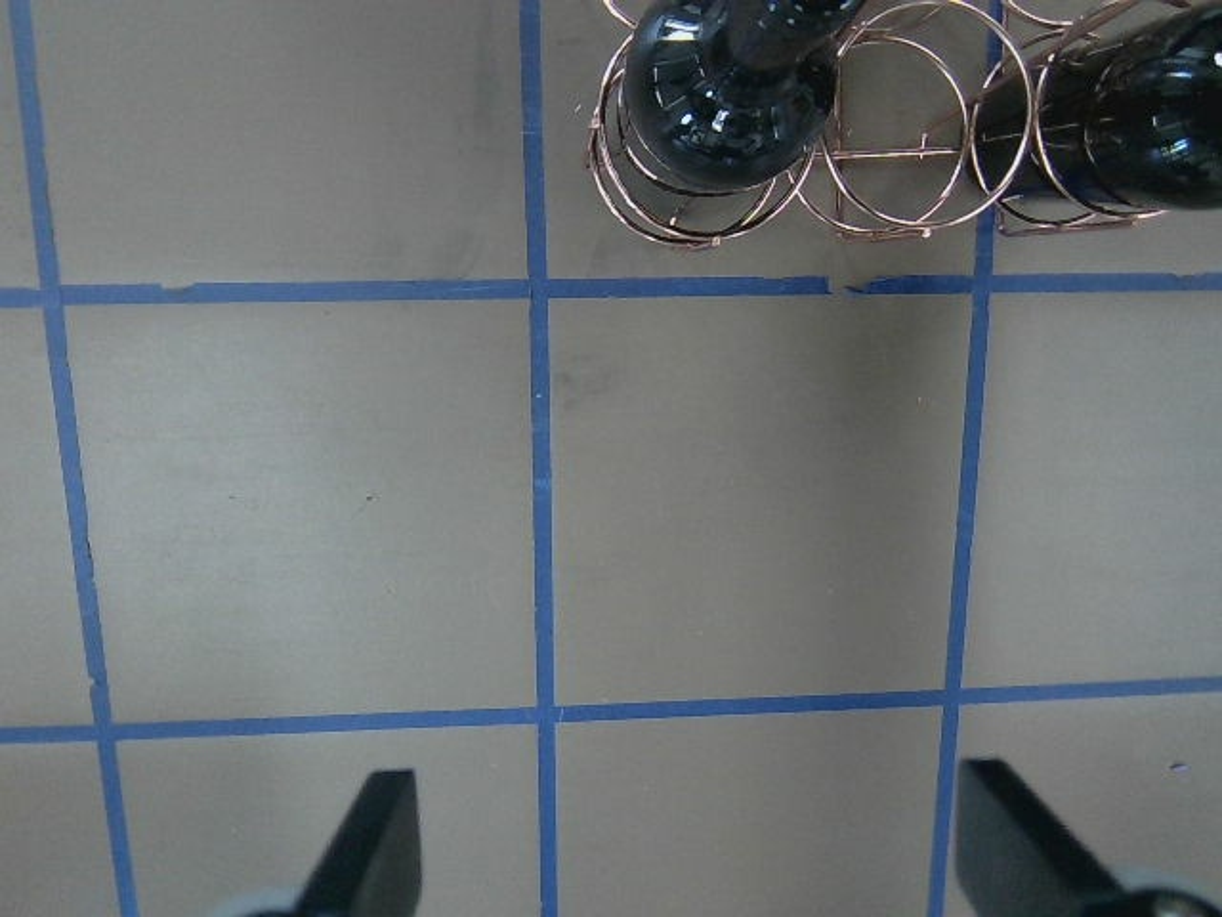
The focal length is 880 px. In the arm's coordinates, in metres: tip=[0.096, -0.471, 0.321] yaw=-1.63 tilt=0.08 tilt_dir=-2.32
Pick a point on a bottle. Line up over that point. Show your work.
Bottle: pixel (728, 77)
Spot straight below the gripper: (604, 483)
Gap right in the image ≈ 0.031 m
Gap up in the image ≈ 0.156 m
Image right, in the arm's axes = (cos(yaw), sin(yaw)) = (cos(-1.63), sin(-1.63)) = (-0.059, -0.998)
Image up, in the arm's axes = (-sin(yaw), cos(yaw)) = (0.998, -0.059)
Move = gap right × image right + gap up × image up = 0.031 × (-0.059, -0.998) + 0.156 × (0.998, -0.059) = (0.154, -0.040) m
New position = tip + move = (0.096, -0.471) + (0.154, -0.040) = (0.250, -0.511) m
Length of the move = √(0.154² + (-0.040)²) = 0.159 m
Lined up before the move (within 0.02 m)? 0.159 ≥ 0.02, so no
